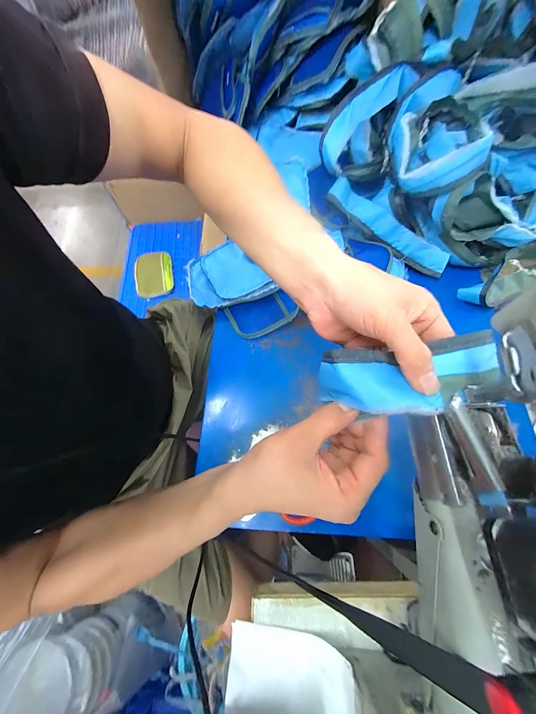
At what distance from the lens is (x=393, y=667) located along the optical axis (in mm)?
259

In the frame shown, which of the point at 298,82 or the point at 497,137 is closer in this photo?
the point at 497,137

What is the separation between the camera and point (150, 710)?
66.0cm

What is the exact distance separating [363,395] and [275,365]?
1.015ft

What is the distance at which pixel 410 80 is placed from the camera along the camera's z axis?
1.505 ft

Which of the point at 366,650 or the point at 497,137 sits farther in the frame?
the point at 497,137

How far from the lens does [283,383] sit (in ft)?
1.640

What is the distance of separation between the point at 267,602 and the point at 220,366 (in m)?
0.365

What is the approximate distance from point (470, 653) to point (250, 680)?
24.0 cm

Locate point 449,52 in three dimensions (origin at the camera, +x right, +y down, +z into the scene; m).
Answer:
(0.311, -0.522, 0.453)

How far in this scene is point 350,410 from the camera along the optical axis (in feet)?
0.709

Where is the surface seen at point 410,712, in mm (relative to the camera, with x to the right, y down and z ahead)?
(104, 260, 193)

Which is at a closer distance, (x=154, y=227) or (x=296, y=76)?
(x=296, y=76)

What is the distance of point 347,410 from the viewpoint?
21.7cm

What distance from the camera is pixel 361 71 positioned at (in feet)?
1.657

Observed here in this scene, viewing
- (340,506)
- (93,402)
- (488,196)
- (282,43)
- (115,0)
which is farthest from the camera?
(115,0)

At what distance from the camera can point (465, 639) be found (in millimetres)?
169

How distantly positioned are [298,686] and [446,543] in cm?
24.2

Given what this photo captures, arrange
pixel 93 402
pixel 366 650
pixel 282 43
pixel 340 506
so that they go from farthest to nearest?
1. pixel 282 43
2. pixel 93 402
3. pixel 366 650
4. pixel 340 506

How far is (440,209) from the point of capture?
469mm

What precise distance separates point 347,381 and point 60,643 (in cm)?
104.0

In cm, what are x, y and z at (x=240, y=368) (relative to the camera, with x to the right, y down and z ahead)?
(-5.4, 2.3, 52.7)

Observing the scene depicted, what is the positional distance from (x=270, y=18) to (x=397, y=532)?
1007 mm
